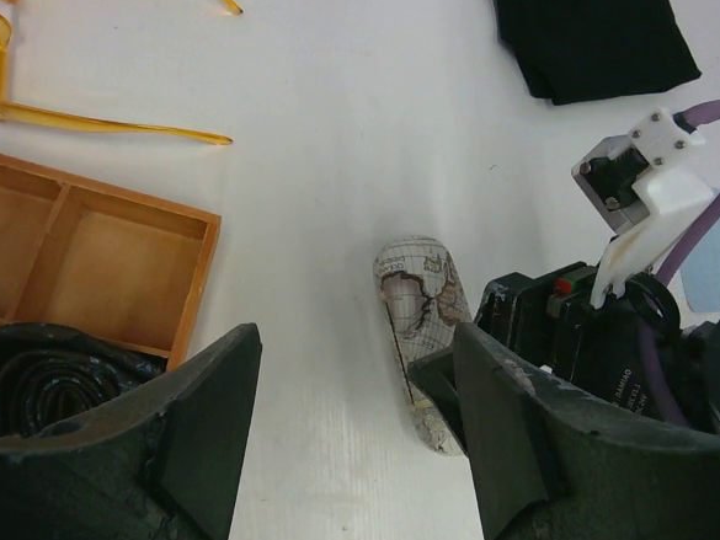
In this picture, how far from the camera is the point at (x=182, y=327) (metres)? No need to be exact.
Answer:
0.27 m
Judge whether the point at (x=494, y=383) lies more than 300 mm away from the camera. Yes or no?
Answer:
No
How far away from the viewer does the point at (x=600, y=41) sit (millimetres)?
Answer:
474 mm
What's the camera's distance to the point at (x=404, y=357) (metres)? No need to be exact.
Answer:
0.33 m
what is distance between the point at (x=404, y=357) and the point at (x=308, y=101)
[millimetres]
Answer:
213 mm
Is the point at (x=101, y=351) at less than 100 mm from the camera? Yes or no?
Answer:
No
